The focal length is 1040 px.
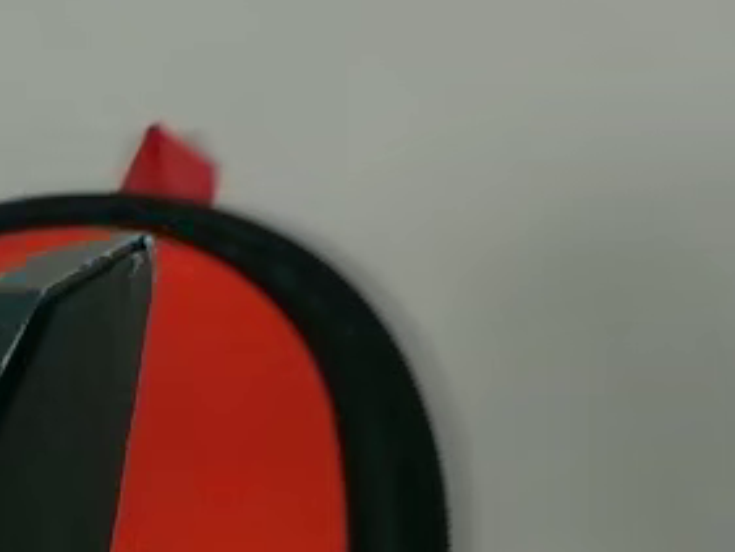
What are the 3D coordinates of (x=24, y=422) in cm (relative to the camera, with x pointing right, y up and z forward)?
(-2.3, -1.0, 7.1)

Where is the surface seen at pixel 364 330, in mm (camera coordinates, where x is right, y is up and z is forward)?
(-1, -12, 227)

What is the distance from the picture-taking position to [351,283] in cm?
23.4

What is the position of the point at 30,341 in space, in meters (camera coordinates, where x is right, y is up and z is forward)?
(-0.024, -0.005, 0.073)

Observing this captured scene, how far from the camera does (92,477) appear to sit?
85 millimetres

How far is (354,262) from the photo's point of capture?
0.24 m

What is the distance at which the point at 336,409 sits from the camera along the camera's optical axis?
0.22 metres

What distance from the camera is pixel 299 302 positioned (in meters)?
0.23

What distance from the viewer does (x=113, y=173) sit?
0.868 feet

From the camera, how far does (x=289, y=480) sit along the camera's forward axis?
0.22 metres

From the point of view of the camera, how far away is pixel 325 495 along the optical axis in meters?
0.21

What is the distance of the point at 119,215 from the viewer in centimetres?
25.0
